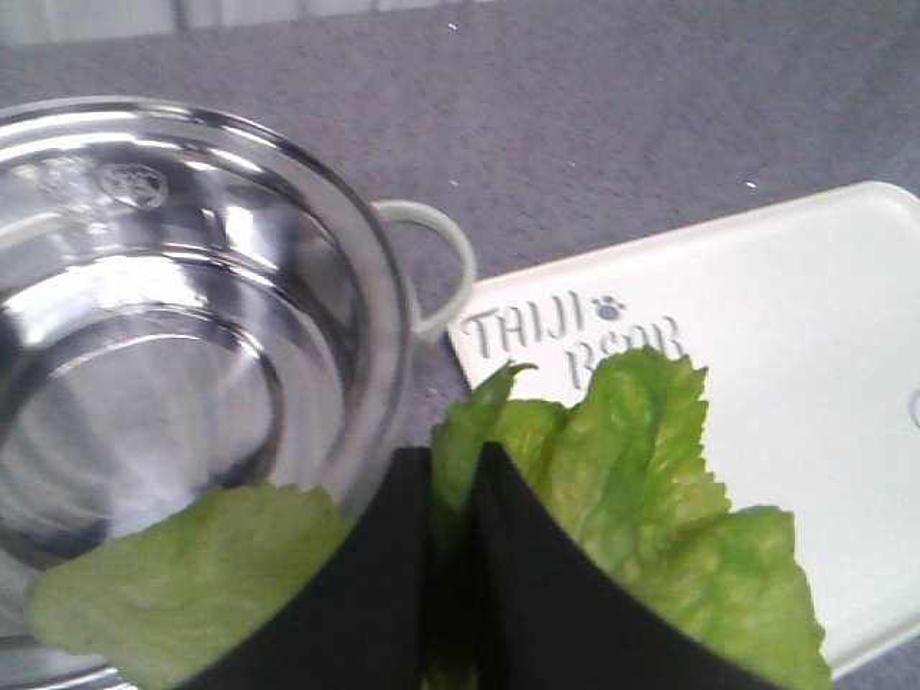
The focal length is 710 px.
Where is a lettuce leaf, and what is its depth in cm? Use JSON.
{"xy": [161, 600], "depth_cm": 12.3}
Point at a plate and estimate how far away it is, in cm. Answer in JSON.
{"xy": [791, 298], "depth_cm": 47.7}
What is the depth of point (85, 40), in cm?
53.8
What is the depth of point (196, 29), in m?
0.561
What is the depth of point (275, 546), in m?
0.126
